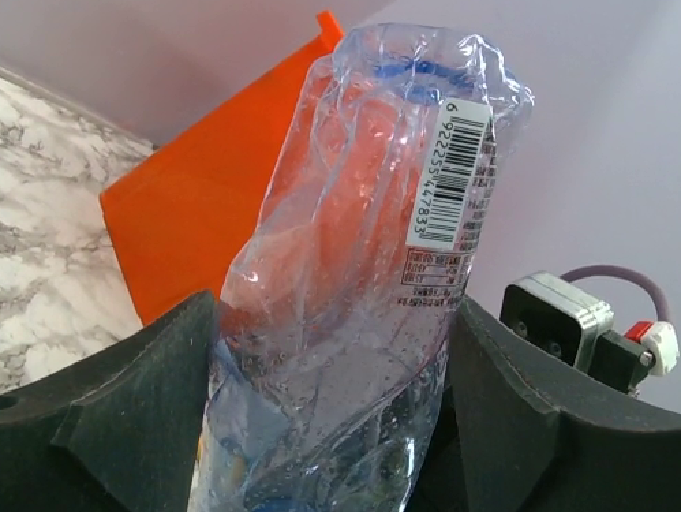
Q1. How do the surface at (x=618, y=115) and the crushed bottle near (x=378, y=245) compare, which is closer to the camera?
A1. The crushed bottle near (x=378, y=245).

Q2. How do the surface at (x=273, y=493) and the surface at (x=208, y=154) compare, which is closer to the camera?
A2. The surface at (x=273, y=493).

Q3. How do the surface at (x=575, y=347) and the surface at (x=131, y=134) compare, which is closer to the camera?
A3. The surface at (x=575, y=347).

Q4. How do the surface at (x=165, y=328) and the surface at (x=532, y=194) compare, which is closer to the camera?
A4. The surface at (x=165, y=328).

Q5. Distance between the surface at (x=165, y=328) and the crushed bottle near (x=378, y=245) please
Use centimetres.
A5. Approximately 5.1 cm.

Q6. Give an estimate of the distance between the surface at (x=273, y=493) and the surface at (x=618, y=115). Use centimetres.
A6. Approximately 83.2 cm.

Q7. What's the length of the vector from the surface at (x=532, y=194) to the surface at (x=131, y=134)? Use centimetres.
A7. Approximately 65.8 cm.

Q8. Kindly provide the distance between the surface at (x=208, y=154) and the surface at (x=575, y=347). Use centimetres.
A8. Approximately 53.6 cm.

